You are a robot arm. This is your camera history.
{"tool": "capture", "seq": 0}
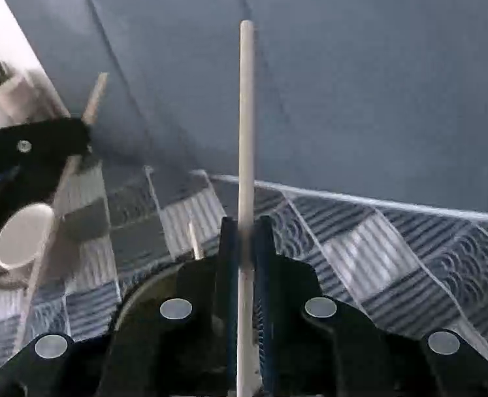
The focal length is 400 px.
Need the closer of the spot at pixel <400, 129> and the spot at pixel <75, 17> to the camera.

The spot at pixel <400, 129>

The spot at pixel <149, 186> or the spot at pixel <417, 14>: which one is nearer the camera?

The spot at pixel <417, 14>

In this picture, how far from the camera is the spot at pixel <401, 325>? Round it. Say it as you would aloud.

Thirty-three centimetres

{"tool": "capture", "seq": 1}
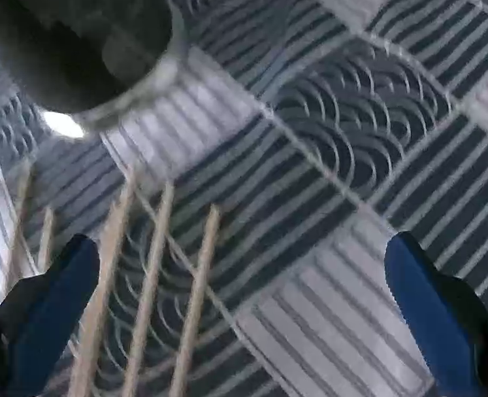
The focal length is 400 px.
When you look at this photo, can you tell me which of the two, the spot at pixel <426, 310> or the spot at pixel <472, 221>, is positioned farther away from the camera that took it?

The spot at pixel <472, 221>

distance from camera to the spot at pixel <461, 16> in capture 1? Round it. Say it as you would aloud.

Nineteen centimetres

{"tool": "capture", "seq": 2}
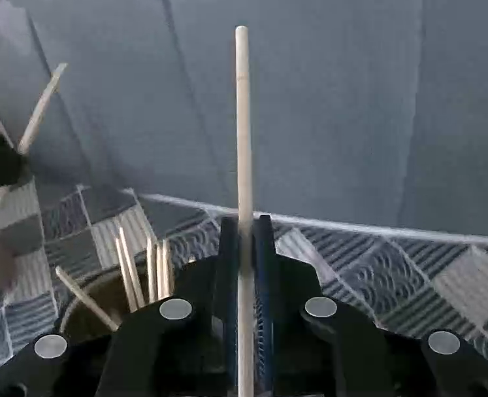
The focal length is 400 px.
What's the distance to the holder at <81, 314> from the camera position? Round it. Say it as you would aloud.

Twenty-five centimetres

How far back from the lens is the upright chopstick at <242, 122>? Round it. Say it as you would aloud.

Fourteen centimetres

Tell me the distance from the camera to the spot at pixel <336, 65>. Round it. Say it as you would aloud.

Thirty centimetres

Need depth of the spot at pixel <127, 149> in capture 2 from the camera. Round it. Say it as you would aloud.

Forty-eight centimetres

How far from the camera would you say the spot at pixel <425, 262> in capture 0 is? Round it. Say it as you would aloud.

Thirty-six centimetres

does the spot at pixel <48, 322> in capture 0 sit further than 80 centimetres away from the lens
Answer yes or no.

No

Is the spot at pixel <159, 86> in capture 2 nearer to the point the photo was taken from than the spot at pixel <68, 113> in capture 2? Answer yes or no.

Yes

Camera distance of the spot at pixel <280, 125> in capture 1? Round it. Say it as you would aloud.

Nineteen centimetres

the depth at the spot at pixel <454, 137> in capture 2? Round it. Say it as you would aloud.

Thirty-two centimetres

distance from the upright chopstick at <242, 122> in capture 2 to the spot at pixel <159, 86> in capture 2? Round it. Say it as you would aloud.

Twenty-seven centimetres

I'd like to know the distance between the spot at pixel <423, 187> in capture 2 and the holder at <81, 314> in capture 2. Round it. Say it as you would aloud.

Thirty-two centimetres

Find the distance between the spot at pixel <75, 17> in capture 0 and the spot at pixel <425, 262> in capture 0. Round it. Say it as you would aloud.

Forty-six centimetres

